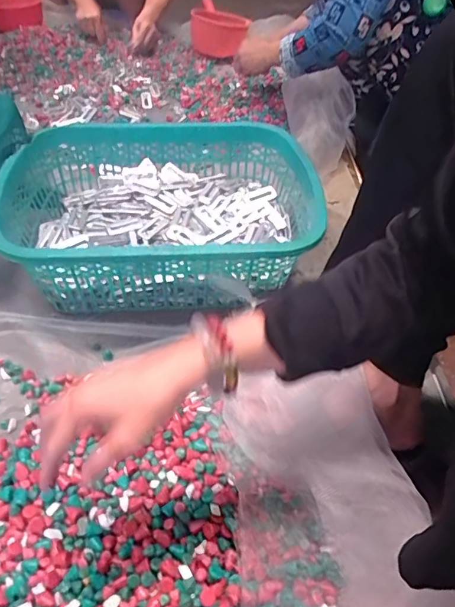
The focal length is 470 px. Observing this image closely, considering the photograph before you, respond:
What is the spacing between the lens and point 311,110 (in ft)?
3.397

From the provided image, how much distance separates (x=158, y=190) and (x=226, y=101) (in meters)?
0.576

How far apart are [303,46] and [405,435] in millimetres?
809

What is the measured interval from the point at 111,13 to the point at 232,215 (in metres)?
1.368

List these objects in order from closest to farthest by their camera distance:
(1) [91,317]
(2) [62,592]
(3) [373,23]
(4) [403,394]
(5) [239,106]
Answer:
(2) [62,592] → (4) [403,394] → (1) [91,317] → (3) [373,23] → (5) [239,106]

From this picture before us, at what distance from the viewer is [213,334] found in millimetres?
353

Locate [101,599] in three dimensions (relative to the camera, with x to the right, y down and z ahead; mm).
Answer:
(-118, 277, 439)

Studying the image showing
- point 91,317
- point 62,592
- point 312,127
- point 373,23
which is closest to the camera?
point 62,592

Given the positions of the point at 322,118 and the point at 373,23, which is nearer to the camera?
the point at 373,23

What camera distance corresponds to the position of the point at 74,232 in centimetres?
74.7

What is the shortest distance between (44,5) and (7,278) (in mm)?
1308

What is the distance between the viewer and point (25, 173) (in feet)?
2.414

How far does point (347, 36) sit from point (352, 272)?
737mm

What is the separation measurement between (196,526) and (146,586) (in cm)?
7.1

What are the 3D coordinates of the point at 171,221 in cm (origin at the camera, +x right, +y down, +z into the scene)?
(-9.3, -13.6, 77.5)

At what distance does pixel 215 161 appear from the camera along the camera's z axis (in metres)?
0.879

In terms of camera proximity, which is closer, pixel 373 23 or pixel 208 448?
pixel 208 448

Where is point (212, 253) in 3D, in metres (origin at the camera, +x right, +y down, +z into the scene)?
(-0.019, -0.064, 0.594)

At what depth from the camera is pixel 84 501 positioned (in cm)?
49.5

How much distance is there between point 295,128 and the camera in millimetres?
1056

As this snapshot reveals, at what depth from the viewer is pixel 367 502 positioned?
426 millimetres

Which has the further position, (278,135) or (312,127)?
(312,127)

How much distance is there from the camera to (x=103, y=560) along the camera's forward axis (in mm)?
454
